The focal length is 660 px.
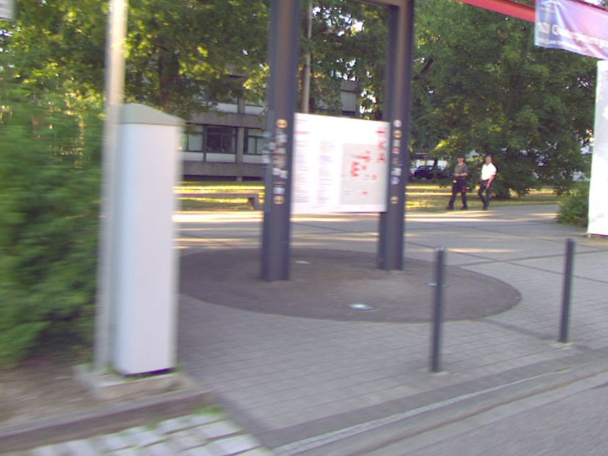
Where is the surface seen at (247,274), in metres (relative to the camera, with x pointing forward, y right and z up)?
(8.21, -0.71, -0.55)

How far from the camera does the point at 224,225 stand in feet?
44.5

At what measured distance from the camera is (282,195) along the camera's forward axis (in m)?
8.15

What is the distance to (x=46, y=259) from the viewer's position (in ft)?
15.5

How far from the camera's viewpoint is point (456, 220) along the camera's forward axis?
16789mm

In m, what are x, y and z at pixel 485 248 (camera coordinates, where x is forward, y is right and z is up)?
(11.79, 3.20, -0.33)

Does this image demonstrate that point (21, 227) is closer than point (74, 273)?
Yes

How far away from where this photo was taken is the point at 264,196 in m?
7.99

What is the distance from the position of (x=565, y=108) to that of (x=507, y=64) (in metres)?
2.86

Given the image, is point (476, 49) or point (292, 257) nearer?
point (292, 257)

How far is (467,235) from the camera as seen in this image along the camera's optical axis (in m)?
13.4

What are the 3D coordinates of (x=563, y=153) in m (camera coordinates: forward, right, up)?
(28.03, 10.92, 3.04)

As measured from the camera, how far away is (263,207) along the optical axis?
809 centimetres

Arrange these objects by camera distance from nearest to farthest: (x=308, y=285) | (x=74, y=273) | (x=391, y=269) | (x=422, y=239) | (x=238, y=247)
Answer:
(x=74, y=273)
(x=308, y=285)
(x=391, y=269)
(x=238, y=247)
(x=422, y=239)

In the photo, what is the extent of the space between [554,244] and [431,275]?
16.4 feet

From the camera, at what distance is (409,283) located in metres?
8.19

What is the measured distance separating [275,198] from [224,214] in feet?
28.9

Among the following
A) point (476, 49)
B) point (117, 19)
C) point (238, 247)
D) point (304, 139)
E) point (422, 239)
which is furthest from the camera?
point (476, 49)

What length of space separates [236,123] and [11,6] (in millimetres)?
45277

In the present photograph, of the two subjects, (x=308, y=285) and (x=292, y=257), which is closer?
(x=308, y=285)

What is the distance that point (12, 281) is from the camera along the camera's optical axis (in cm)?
449

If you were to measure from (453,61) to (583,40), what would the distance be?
20.4m

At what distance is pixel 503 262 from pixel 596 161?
20.3 ft
